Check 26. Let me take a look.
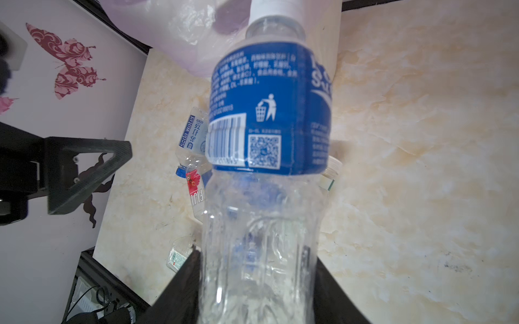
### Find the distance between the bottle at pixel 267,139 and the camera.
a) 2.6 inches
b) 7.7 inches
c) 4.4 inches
a) 2.6 inches

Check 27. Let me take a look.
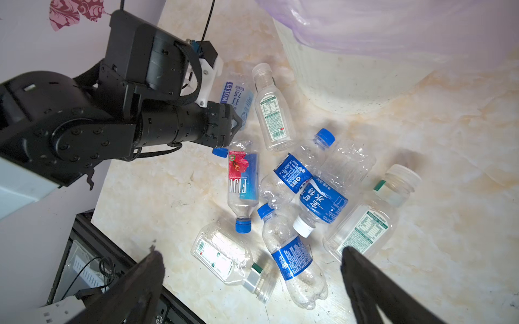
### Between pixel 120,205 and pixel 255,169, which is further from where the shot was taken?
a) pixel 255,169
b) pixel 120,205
b) pixel 120,205

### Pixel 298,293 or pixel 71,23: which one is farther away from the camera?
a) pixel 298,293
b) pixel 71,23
b) pixel 71,23

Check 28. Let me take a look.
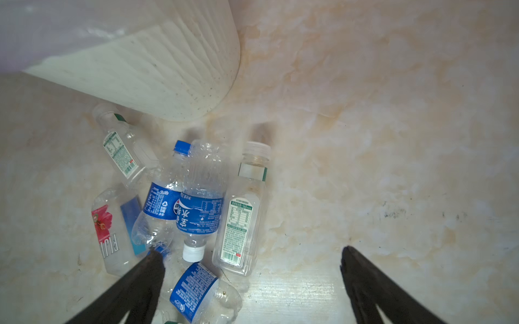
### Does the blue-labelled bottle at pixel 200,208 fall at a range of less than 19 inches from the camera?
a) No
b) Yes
b) Yes

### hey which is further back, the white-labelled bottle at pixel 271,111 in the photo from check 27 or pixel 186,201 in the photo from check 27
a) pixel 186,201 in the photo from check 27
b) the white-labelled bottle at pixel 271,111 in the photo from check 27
a) pixel 186,201 in the photo from check 27

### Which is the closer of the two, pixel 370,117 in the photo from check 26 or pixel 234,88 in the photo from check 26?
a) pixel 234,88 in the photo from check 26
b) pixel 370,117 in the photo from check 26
a) pixel 234,88 in the photo from check 26

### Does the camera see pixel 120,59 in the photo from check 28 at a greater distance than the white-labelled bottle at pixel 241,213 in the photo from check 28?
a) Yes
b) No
b) No

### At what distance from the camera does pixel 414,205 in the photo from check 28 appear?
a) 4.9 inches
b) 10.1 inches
b) 10.1 inches

